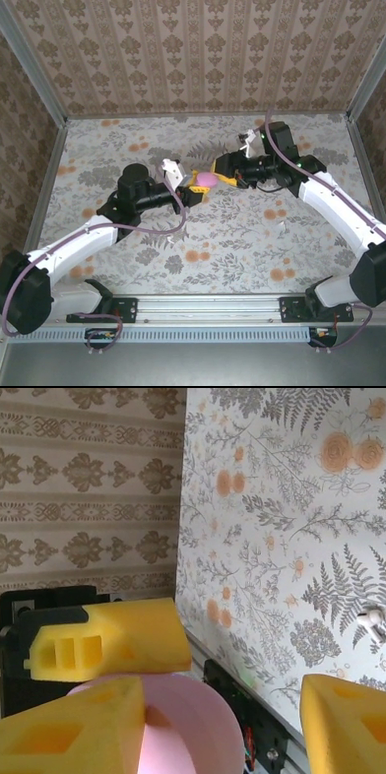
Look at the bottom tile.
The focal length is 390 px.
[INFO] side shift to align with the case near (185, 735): left: 0.9 cm
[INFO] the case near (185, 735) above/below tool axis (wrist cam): down: 0.9 cm
